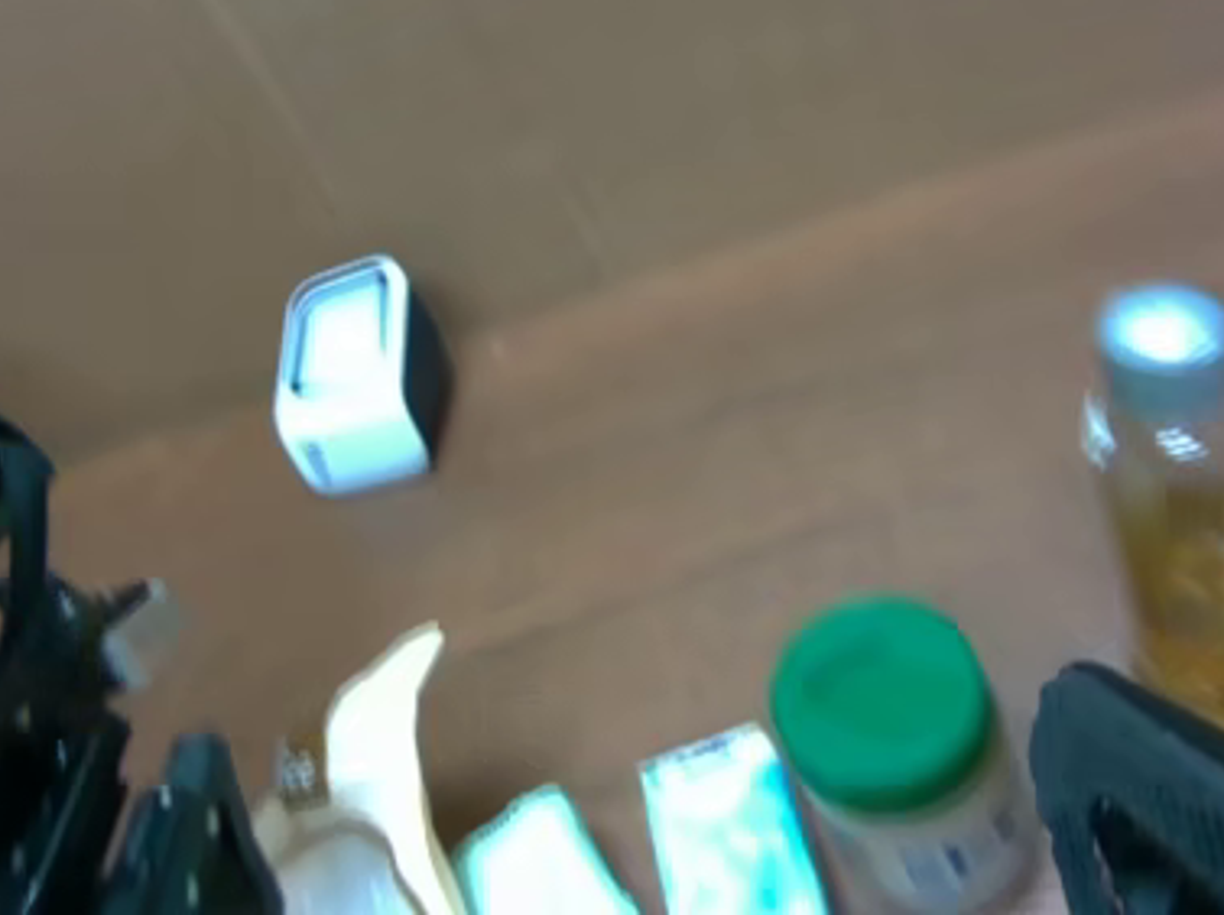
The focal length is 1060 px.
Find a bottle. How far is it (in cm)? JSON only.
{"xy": [1173, 416], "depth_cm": 27.5}
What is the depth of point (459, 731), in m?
0.484
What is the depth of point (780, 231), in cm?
68.2
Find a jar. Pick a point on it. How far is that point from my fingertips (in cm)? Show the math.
Where the fingertips would meet: at (530, 713), depth ≈ 9.5 cm
Jar: at (884, 708), depth ≈ 31.3 cm
Ahead = object depth − fingertip depth = 31.3 − 9.5 = 21.8 cm
Right of the fingertips ≈ 10.5 cm
Down from the fingertips ≈ 7.9 cm
Distance = √(ahead² + right² + down²) = √(21.8² + 10.5² + 7.9²) = 25.5 cm
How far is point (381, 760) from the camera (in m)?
0.380
